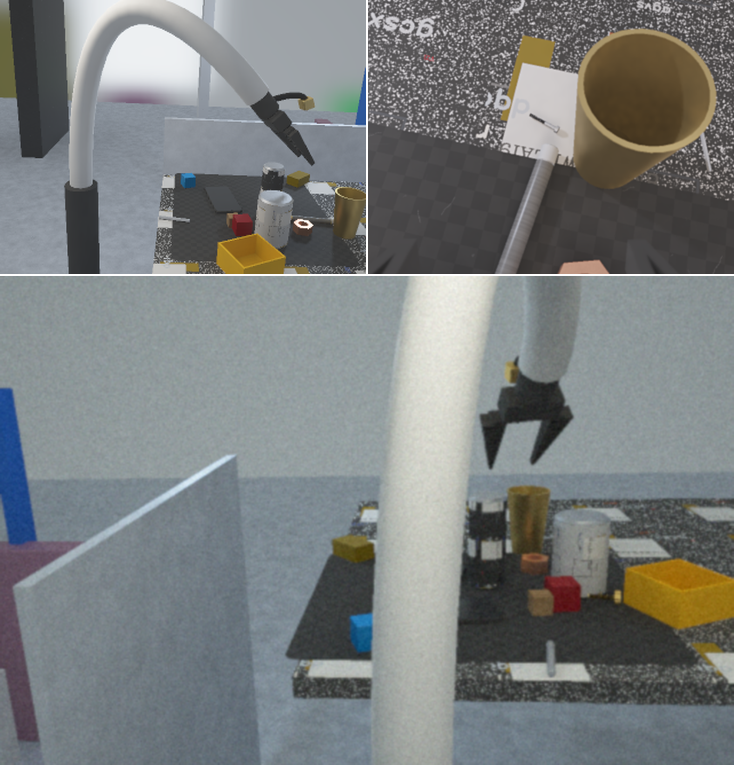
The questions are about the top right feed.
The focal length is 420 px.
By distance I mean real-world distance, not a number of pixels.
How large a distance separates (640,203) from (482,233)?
0.11 metres

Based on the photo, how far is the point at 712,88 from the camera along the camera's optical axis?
0.704ft

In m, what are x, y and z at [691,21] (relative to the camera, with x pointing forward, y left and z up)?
(0.361, -0.118, 0.098)

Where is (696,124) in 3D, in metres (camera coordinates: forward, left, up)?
(0.215, -0.074, 0.006)

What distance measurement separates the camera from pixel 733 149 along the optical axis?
0.32 metres

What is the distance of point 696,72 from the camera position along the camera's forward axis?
0.22 metres

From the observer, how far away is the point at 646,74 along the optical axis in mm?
252

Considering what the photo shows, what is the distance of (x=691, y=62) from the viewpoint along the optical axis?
0.22m

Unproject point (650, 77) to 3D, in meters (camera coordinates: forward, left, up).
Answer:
(0.253, -0.060, 0.035)

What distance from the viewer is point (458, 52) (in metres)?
0.33

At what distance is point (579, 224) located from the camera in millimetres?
287

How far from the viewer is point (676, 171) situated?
0.31 m

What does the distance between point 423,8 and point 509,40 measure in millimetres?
78

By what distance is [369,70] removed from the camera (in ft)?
1.05

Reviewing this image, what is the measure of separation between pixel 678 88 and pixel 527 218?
12.4 centimetres
